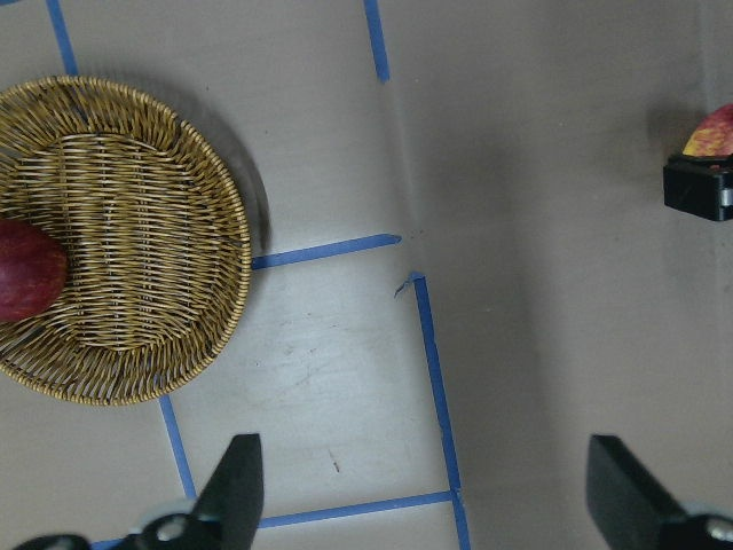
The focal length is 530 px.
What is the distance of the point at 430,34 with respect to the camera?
1.306 feet

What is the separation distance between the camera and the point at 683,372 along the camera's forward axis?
0.44 meters

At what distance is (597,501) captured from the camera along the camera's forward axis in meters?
0.14

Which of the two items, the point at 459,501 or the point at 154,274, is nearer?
the point at 154,274

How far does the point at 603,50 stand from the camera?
39.6 cm

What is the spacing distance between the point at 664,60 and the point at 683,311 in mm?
197

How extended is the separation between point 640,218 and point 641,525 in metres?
0.36

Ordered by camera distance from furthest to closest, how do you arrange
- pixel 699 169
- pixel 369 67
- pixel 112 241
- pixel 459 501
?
pixel 459 501
pixel 112 241
pixel 369 67
pixel 699 169

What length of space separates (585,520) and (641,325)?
18.4cm

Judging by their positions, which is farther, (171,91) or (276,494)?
(276,494)

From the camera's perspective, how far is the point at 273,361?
0.45 m

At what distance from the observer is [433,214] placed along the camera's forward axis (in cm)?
42.4

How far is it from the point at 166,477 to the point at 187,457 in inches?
1.11

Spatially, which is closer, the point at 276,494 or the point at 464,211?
the point at 464,211

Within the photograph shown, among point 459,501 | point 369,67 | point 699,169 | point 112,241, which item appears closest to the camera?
point 699,169

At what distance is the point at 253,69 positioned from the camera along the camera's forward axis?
0.41 meters

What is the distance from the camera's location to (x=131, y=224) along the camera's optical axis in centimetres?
42.8

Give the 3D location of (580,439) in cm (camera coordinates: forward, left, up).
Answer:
(45.6, -18.0, -14.3)

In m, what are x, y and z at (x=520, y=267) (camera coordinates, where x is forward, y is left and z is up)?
(0.430, -0.121, 0.005)

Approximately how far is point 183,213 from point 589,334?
1.132 feet

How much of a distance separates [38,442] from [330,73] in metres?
0.41

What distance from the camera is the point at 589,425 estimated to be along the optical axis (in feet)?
1.49

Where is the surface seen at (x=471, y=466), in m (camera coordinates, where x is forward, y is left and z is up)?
(0.465, -0.087, -0.169)
